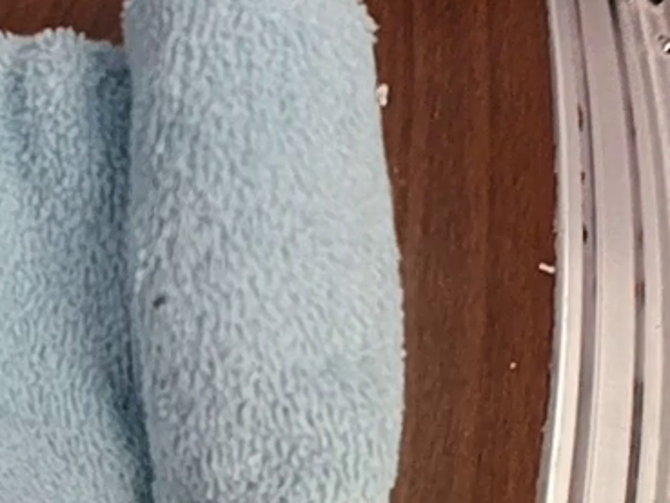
Can you estimate how far the surface at (275, 9) is from the surface at (472, 233) (m)? Answer: 0.093 m
Can you estimate how far the surface at (354, 449) is from the surface at (589, 414) (m)? Answer: 0.117 m
Can you estimate how far the surface at (358, 198) is from the surface at (551, 236) (m)? Answer: 0.107 m
